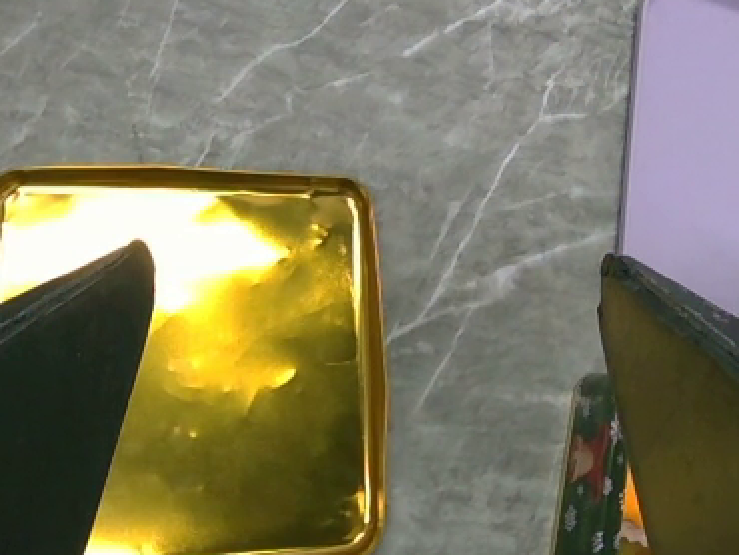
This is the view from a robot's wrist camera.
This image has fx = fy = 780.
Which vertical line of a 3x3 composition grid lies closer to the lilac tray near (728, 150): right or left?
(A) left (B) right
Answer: (B)
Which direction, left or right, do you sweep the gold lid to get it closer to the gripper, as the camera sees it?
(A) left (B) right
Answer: (B)
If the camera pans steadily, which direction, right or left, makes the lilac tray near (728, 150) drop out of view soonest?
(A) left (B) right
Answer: (A)
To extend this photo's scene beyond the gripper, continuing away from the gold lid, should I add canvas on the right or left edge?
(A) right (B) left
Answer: (A)
